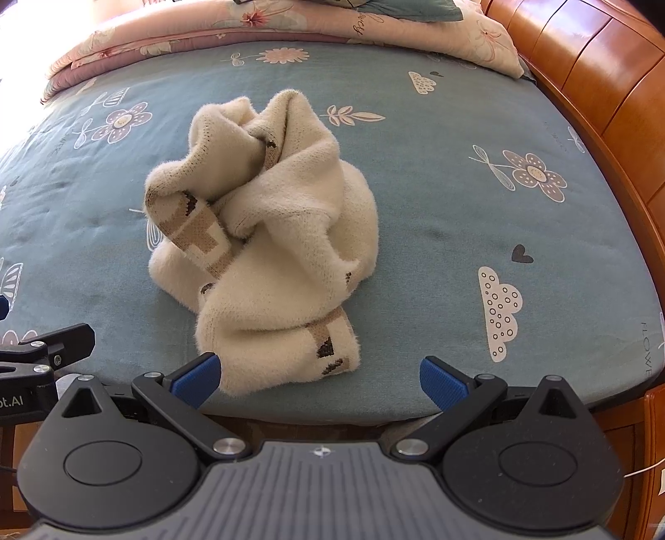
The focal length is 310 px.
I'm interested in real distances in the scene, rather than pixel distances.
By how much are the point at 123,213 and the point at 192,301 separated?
0.244m

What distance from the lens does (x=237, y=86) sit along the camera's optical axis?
608mm

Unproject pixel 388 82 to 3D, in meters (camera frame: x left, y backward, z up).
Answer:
(-0.159, -0.634, 0.502)

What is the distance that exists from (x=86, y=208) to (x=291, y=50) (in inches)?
28.43

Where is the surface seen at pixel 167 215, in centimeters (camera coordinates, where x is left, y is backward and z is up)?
(14.2, -25.0, 6.3)

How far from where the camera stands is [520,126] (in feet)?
1.950

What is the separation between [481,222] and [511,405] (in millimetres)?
433

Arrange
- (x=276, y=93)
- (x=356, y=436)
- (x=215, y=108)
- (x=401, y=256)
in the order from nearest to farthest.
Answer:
(x=215, y=108)
(x=356, y=436)
(x=401, y=256)
(x=276, y=93)

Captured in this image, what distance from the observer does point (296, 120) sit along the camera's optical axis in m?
0.299

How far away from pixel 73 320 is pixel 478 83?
1108 mm

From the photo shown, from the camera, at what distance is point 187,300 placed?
346 millimetres

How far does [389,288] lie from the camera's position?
1.253 ft

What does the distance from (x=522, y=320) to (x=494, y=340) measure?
0.201 feet

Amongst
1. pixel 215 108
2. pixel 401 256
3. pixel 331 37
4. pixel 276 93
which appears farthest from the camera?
pixel 331 37

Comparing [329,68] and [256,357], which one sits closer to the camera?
[256,357]

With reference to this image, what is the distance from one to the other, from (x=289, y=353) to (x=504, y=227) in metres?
0.390

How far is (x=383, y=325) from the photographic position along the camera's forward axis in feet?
1.185

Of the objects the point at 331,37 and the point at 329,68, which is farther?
the point at 331,37

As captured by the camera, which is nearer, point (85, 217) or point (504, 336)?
point (504, 336)

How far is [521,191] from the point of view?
478 mm

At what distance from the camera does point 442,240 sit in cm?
41.9

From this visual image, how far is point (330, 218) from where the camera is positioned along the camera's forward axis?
0.300m

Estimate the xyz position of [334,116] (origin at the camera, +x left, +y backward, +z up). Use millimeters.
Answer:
(-21, -547, 334)
